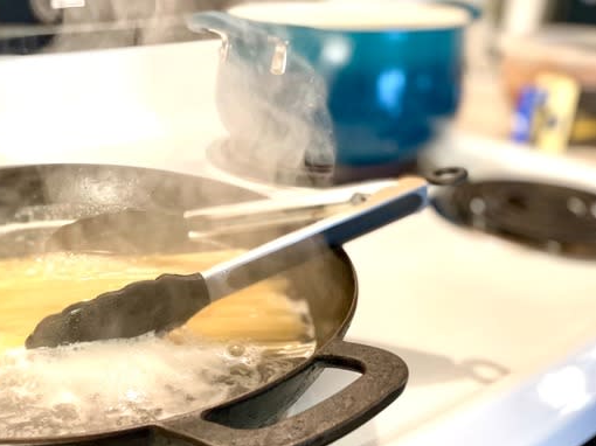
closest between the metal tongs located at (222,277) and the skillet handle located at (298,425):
The skillet handle.
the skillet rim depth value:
0.501m.
